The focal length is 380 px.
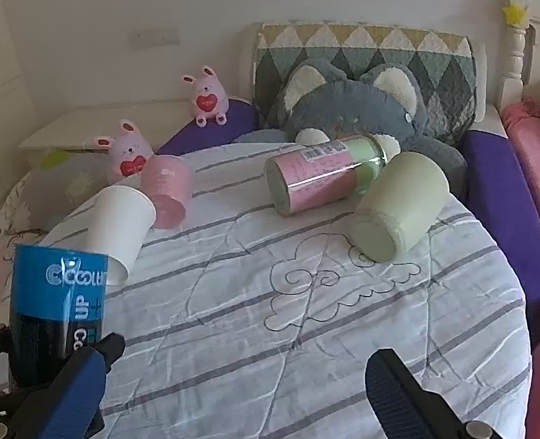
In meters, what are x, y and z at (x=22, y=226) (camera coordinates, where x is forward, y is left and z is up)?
(1.201, 0.907, -0.007)

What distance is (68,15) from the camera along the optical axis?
1.432m

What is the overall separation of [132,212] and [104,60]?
1492 mm

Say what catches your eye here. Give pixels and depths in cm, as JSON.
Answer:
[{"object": "pink cup", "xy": [168, 188], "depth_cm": 41.5}, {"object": "pale green cup", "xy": [399, 206], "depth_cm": 34.1}, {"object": "grey-striped quilt", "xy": [303, 355], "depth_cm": 28.6}, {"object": "white cup", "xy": [120, 231], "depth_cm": 35.8}]

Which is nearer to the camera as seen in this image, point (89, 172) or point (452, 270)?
point (452, 270)

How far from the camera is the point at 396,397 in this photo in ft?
0.294

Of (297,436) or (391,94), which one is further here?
(391,94)

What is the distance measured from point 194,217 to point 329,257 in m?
0.167

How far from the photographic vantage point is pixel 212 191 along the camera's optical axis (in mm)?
490

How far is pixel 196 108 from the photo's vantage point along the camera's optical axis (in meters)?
1.020

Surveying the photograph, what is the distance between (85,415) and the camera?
3.40 inches

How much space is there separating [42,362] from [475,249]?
40.1cm

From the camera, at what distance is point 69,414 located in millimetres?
77

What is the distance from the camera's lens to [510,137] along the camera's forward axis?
36.50 inches

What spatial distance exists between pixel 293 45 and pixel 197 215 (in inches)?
32.82

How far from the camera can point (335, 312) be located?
31.9 cm

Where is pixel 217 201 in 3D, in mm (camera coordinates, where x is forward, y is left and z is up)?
(472, 64, 23)

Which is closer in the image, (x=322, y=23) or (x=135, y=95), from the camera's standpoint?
(x=322, y=23)
